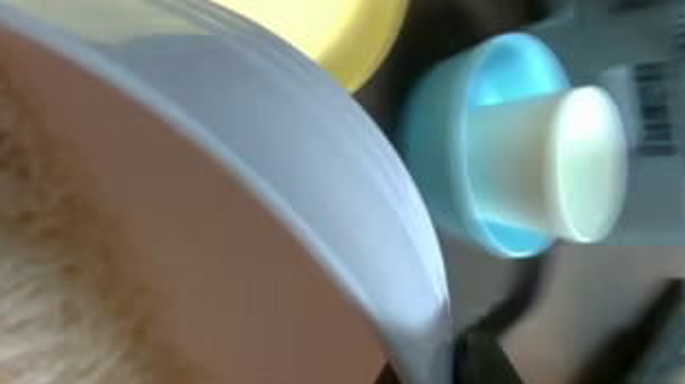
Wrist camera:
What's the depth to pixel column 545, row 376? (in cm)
Estimated at 49.2 cm.
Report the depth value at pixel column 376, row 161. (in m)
0.099 m from the camera.
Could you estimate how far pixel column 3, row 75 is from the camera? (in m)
Looks like 0.120 m.
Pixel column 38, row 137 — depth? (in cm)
I'd estimate 12.7 cm.
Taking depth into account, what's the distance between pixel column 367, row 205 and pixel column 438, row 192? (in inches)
I get 10.3 in.
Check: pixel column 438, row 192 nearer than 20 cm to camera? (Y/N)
N
